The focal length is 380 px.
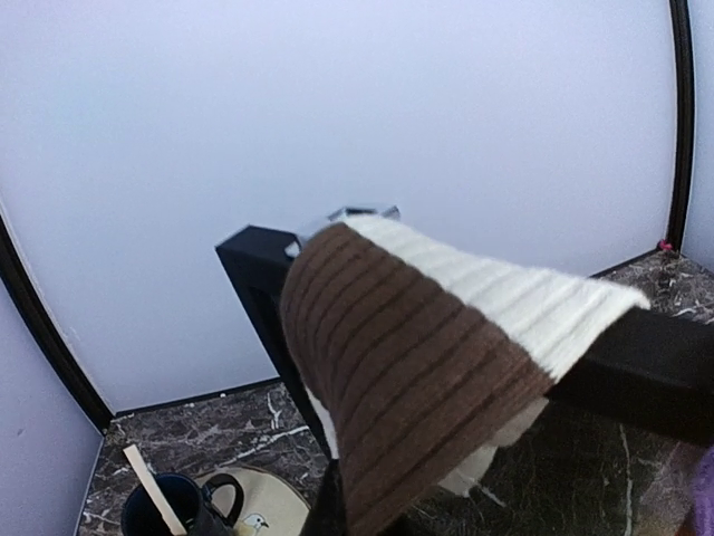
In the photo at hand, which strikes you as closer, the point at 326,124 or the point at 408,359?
the point at 408,359

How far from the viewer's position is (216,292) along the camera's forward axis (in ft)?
1.628

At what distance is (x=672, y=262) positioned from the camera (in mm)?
565

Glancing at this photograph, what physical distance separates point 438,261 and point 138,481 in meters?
0.511

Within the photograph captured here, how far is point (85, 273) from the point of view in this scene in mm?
447

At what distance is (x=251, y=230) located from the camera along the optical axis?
0.165 m

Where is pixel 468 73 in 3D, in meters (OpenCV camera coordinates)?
(0.156, -0.254, 0.437)

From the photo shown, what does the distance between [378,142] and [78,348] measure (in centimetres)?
54.2

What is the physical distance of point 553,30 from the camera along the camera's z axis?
1.395 ft

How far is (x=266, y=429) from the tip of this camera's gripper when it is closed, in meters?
0.416

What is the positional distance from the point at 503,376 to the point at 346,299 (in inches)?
1.64

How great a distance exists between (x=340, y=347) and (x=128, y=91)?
1.450 feet

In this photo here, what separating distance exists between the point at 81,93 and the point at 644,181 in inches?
36.02

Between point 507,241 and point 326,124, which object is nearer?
point 326,124

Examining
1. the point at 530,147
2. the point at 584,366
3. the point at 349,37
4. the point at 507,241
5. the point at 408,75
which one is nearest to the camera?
the point at 584,366

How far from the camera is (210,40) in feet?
1.196

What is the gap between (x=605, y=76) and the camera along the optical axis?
0.467 metres

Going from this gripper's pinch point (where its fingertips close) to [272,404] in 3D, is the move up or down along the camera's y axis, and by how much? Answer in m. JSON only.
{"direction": "down", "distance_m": 0.135}

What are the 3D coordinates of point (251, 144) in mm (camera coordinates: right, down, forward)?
(-114, -147, 428)

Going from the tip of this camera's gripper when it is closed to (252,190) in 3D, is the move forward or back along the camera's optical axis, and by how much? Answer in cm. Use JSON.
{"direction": "forward", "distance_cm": 36.1}

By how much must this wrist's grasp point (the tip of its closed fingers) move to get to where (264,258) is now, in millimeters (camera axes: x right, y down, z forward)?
(-33, -56, 49)

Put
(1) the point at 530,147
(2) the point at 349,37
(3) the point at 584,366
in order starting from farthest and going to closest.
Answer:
(1) the point at 530,147, (2) the point at 349,37, (3) the point at 584,366

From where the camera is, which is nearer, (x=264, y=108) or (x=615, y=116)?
(x=264, y=108)

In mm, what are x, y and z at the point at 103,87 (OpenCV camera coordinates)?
(-291, -216, 356)

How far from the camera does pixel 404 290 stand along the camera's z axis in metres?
0.084

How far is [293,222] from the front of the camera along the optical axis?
1.569 feet

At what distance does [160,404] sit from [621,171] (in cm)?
89.2
